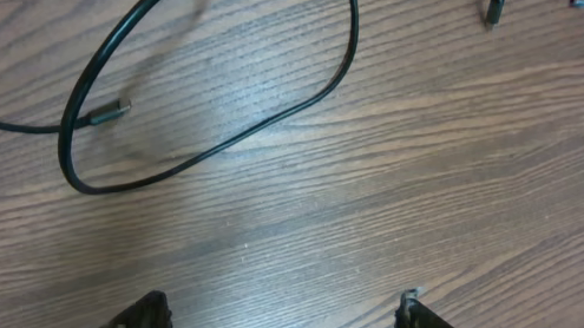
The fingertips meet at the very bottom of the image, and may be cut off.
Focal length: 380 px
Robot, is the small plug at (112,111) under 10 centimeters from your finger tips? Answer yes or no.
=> no
